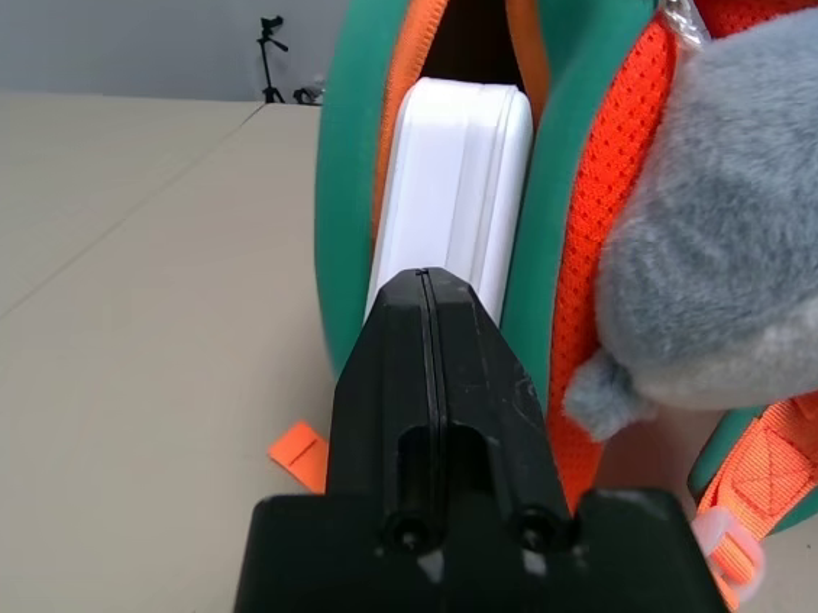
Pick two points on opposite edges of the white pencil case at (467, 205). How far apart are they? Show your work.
Actual span ~ 3.2 cm
Edge pixels: (385, 191), (517, 214)
Span in the image = sqrt((517 - 385)**2 + (214 - 191)**2) = 134 px
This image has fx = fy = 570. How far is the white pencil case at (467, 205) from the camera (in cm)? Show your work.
Distance from the camera = focal length * actual span / span in the image = 570 * 3.2 / 134 = 13.6 cm
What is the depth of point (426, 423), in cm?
7.6
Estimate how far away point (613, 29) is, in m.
0.12
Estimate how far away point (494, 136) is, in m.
0.14
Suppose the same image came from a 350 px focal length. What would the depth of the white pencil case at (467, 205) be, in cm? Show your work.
Distance from the camera = focal length * actual span / span in the image = 350 * 3.2 / 134 = 8.4 cm
